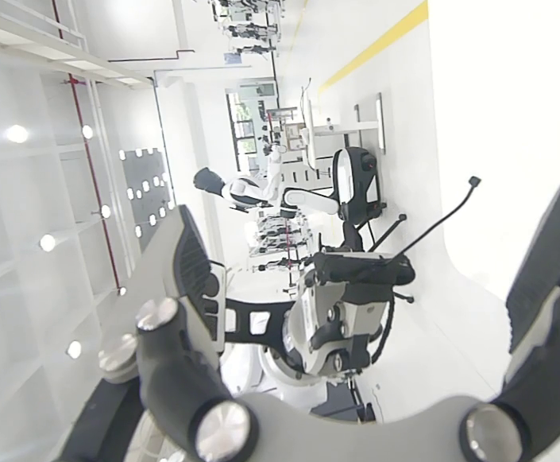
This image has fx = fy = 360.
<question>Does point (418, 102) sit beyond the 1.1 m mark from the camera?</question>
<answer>Yes</answer>
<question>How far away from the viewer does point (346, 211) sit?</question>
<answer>2.95 m</answer>
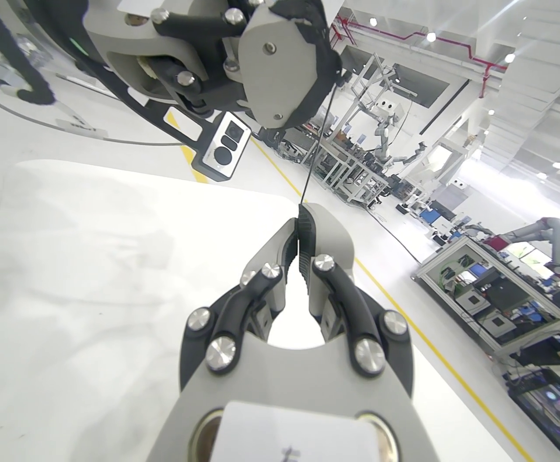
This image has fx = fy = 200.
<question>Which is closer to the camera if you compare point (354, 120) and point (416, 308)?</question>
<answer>Point (416, 308)</answer>
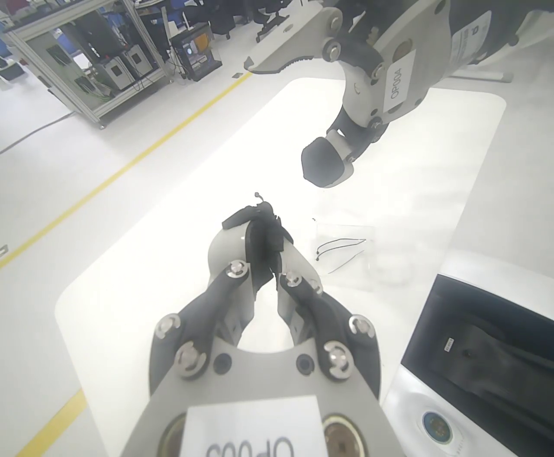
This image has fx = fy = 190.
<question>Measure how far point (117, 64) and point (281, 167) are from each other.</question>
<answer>3.14 m</answer>
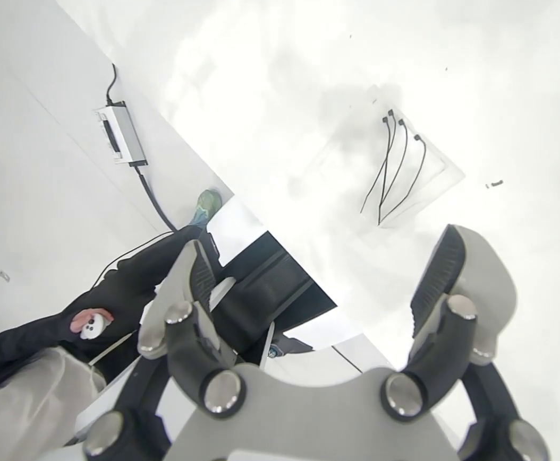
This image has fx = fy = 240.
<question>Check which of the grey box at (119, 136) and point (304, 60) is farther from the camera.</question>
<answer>The grey box at (119, 136)</answer>
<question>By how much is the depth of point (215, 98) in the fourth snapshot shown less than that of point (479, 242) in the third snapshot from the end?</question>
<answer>2.42 m</answer>
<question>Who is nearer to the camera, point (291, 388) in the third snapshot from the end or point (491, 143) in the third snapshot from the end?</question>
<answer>Point (291, 388) in the third snapshot from the end</answer>
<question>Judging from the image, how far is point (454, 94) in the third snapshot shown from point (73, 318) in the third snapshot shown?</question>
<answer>1.02 m</answer>
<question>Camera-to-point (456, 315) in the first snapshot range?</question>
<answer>1.97 m</answer>
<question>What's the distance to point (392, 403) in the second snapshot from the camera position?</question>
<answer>0.05 m</answer>
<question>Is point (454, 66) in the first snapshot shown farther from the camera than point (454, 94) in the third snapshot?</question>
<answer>No</answer>
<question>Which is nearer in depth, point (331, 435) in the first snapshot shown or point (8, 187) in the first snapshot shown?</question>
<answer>Point (331, 435) in the first snapshot shown</answer>
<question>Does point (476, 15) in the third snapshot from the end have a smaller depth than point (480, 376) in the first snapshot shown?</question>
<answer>No</answer>
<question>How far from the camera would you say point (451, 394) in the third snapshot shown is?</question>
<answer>0.46 m</answer>
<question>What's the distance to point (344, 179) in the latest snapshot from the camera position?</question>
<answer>0.23 m</answer>
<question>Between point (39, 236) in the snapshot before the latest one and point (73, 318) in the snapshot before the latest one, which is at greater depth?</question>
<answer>Point (39, 236) in the snapshot before the latest one</answer>
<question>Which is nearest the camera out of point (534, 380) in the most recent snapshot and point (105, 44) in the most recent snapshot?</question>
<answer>Point (534, 380) in the most recent snapshot</answer>
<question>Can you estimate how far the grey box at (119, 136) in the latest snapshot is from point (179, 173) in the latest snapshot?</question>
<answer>0.31 m</answer>
